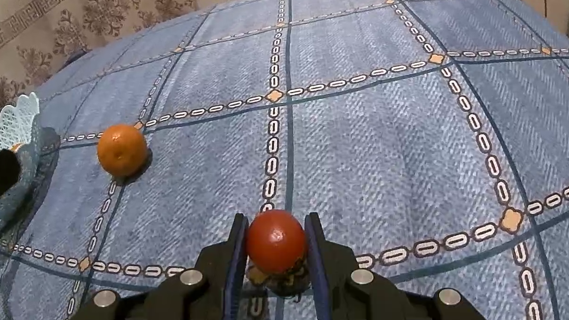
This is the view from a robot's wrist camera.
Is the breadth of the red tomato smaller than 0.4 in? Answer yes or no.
No
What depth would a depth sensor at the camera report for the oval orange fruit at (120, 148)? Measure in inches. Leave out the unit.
7.2
